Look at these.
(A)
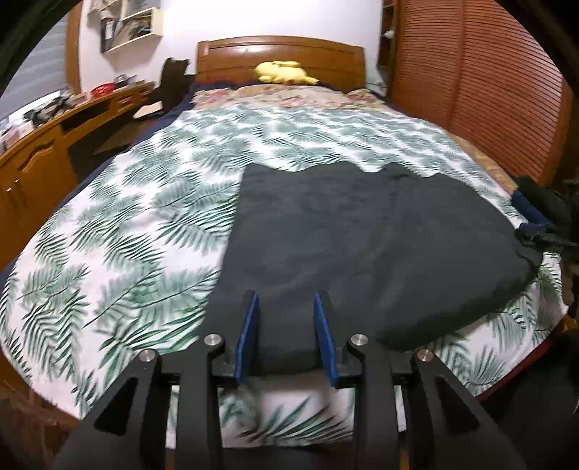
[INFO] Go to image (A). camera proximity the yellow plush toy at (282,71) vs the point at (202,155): the point at (202,155)
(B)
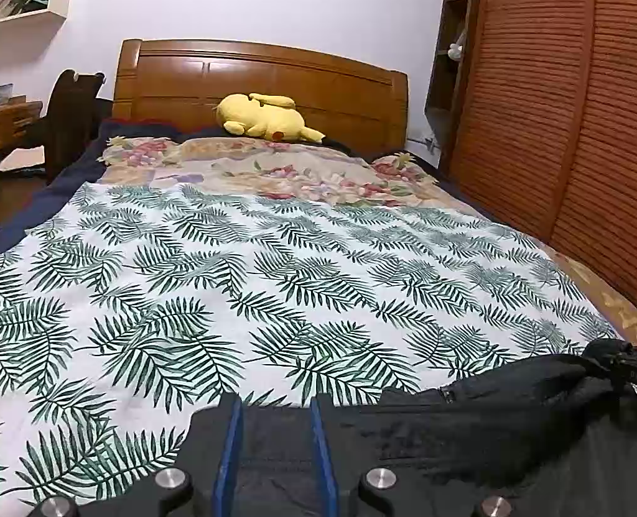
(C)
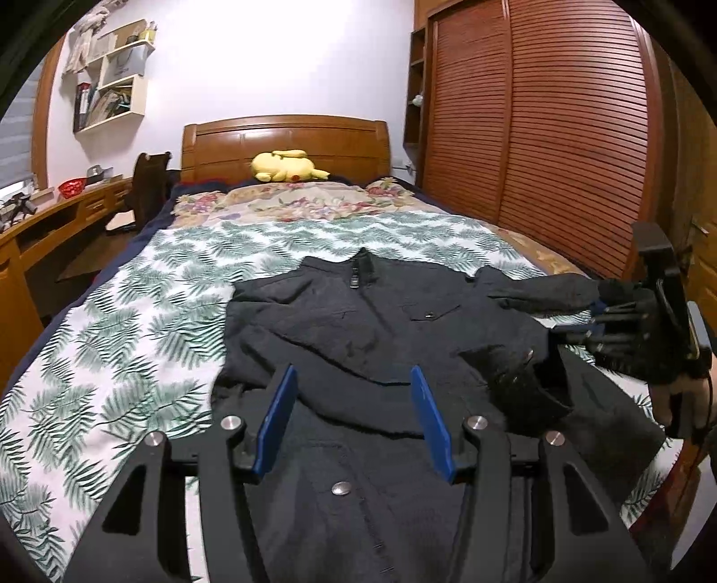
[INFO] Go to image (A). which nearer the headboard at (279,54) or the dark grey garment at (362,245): the dark grey garment
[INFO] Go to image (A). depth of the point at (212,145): 513 mm
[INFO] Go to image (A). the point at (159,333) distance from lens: 161 mm
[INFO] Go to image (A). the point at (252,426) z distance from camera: 115 mm
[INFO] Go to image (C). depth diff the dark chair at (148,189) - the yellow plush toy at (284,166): -526 mm
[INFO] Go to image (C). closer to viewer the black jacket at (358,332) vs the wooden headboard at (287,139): the black jacket
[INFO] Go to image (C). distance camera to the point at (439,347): 397 mm
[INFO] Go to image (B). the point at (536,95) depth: 1172 mm
